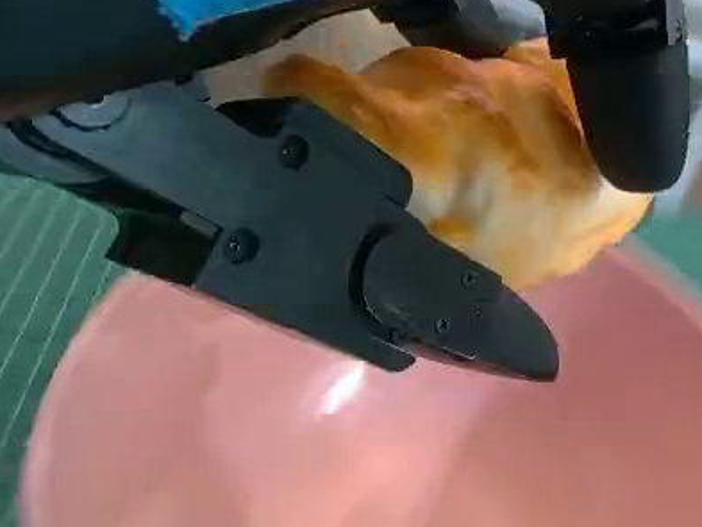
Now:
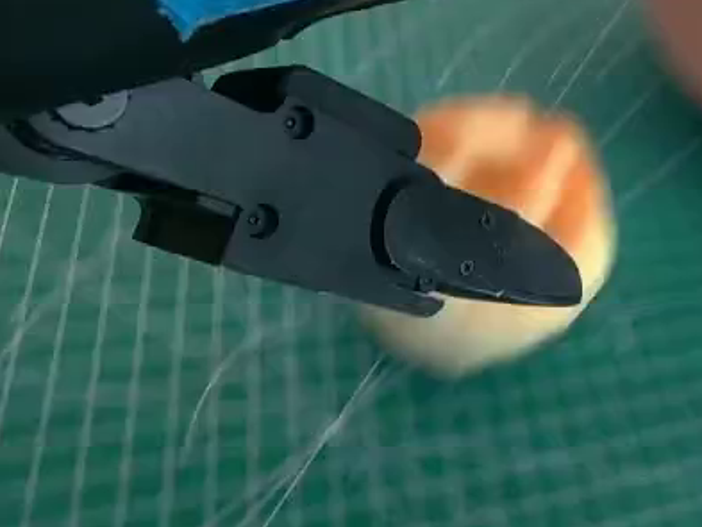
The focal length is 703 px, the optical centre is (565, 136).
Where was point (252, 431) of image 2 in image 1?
out of view
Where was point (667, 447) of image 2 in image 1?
out of view
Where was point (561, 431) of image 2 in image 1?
out of view
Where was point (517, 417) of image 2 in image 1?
out of view
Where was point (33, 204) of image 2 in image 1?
out of view
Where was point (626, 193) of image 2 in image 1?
out of view
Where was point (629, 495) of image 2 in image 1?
out of view
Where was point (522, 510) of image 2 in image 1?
out of view
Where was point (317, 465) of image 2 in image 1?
out of view
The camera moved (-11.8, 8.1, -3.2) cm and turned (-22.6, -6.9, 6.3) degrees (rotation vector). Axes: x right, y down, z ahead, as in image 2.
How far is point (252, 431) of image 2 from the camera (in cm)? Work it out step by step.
Match in image 1: out of view, so can't triangulate
Depth ≈ 17.6 cm
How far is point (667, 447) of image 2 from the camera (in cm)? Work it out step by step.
Match in image 1: out of view, so can't triangulate
Depth ≈ 19.5 cm
